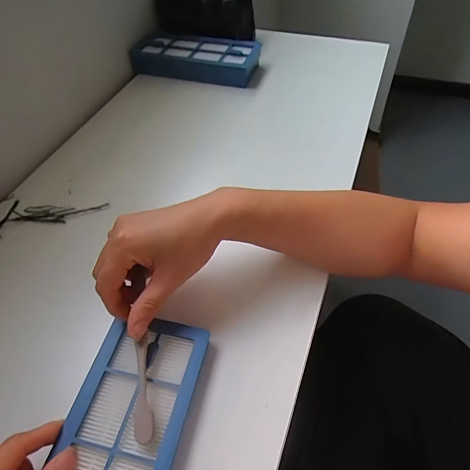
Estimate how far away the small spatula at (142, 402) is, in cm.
28.5
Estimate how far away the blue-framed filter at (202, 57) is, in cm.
62.3
